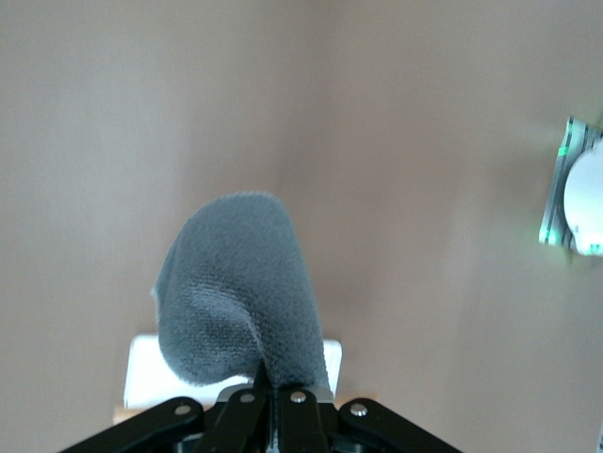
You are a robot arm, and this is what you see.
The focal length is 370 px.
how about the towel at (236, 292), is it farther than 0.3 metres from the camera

Nope

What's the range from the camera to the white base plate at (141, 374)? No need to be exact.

38 centimetres

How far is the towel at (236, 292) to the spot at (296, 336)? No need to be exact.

3 centimetres

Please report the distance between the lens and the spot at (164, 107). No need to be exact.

37 centimetres

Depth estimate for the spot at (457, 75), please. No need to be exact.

48 centimetres

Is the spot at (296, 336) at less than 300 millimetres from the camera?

Yep

